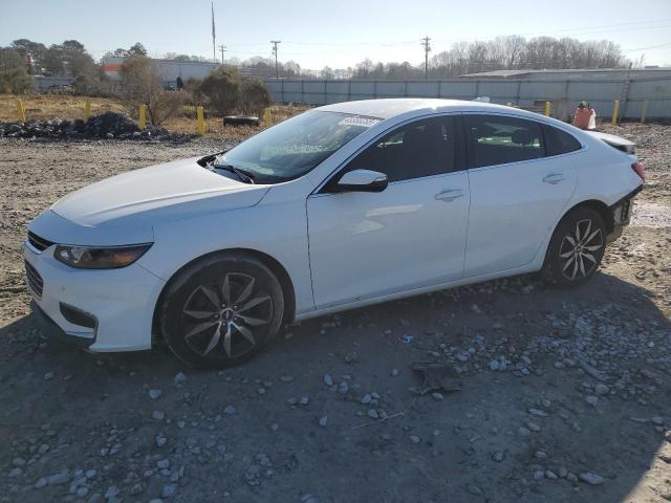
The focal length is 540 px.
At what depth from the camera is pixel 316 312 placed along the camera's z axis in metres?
3.71

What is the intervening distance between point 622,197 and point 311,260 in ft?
10.00

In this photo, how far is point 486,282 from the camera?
5004mm

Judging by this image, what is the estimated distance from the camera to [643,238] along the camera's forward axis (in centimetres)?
638

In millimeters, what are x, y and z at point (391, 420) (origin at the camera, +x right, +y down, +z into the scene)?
(319, 962, 3064)

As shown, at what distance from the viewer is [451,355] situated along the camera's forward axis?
12.4ft

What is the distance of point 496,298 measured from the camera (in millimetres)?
4688

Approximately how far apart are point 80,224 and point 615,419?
133 inches

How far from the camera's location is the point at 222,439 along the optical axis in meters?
2.89

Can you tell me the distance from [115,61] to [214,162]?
8597 centimetres

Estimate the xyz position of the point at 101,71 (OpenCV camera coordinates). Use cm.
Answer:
(-2868, -2200, 6600)

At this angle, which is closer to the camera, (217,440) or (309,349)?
(217,440)

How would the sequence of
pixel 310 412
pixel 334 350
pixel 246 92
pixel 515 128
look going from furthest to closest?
pixel 246 92
pixel 515 128
pixel 334 350
pixel 310 412

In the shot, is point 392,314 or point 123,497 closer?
point 123,497

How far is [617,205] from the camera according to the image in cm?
481

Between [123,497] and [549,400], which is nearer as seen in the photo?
[123,497]

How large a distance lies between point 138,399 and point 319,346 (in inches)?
49.0

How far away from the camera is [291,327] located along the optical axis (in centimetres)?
409

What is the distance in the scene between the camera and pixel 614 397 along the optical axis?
3355mm

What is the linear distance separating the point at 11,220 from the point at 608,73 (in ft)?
175

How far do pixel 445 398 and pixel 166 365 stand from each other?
180 centimetres

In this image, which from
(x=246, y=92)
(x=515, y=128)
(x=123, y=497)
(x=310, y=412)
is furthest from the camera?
(x=246, y=92)

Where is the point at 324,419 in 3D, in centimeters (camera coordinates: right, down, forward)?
(-6, 95, 306)
